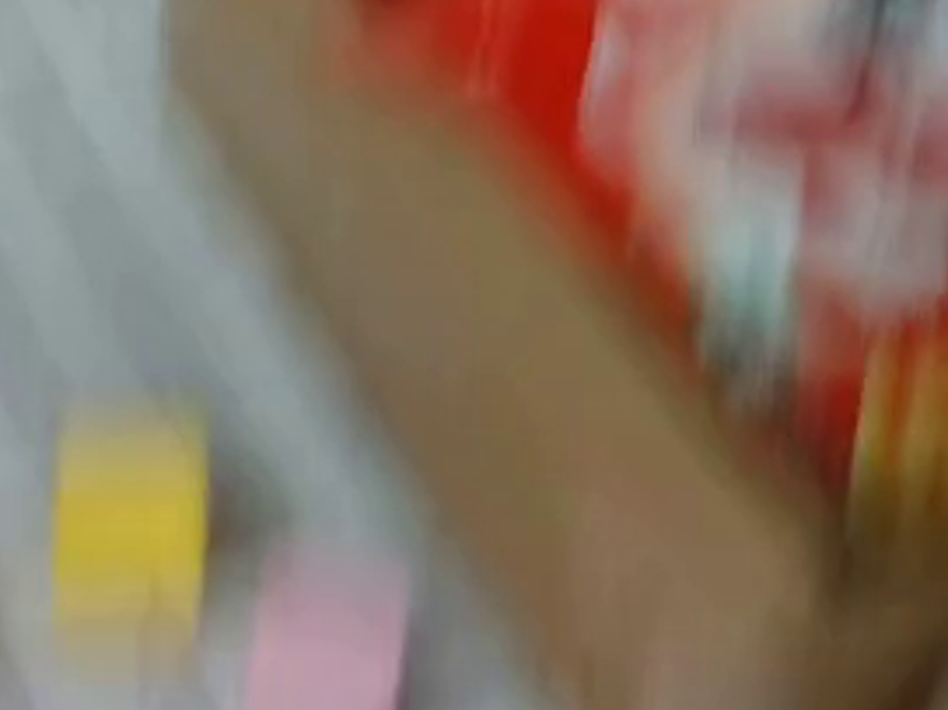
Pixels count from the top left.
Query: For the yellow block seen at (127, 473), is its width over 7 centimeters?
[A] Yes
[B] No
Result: [B]
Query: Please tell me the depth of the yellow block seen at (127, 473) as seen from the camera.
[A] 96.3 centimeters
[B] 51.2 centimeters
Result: [B]
